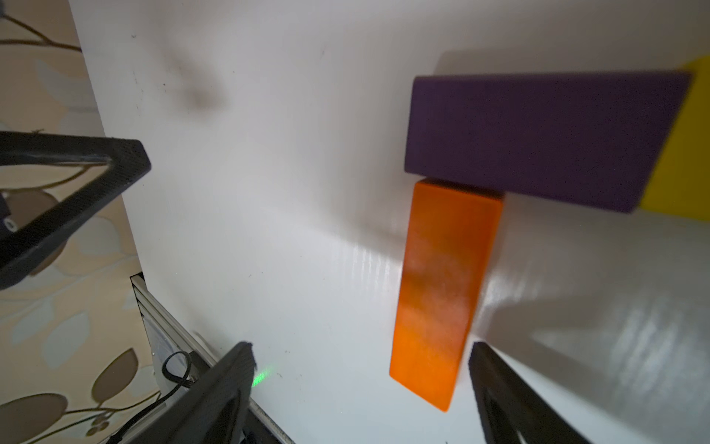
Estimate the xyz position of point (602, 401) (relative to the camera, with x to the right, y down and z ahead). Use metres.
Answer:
(0.083, 0.057, 0.084)

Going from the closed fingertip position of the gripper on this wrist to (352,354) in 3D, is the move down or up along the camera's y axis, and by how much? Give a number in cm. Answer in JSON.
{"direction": "down", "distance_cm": 2.2}

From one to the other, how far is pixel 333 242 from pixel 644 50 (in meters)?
0.120

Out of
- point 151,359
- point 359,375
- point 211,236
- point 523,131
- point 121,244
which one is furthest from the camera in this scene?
point 151,359

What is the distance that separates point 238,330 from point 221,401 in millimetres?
160

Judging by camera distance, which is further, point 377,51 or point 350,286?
point 350,286

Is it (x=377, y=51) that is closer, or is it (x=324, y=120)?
(x=377, y=51)

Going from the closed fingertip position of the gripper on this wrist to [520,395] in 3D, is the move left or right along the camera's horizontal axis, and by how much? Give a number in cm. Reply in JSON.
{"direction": "right", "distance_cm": 4.7}

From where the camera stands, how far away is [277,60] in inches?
4.80

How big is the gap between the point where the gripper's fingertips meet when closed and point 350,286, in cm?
4.1

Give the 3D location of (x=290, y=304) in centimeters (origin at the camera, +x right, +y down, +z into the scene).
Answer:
(-4.5, 5.3, 16.6)

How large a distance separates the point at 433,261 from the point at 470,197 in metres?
0.024

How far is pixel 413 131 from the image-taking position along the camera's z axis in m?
0.080

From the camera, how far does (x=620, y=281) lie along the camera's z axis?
0.243 feet

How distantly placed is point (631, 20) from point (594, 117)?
0.091ft

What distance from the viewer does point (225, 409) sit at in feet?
0.269

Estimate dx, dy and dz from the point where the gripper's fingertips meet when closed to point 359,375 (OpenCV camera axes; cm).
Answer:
(0.0, 3.5, 5.0)

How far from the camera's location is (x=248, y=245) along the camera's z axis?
0.579 ft

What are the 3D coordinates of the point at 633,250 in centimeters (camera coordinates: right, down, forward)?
(7.9, 0.8, 7.1)

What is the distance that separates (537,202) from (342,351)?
0.124 m

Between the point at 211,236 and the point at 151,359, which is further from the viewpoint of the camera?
the point at 151,359

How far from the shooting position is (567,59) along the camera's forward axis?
6.8 cm

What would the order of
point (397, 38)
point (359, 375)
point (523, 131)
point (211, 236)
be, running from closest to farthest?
point (523, 131) < point (397, 38) < point (359, 375) < point (211, 236)

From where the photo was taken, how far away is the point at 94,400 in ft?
1.470

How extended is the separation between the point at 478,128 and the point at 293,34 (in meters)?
0.094

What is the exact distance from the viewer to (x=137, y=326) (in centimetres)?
47.0

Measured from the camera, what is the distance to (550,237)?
0.265ft
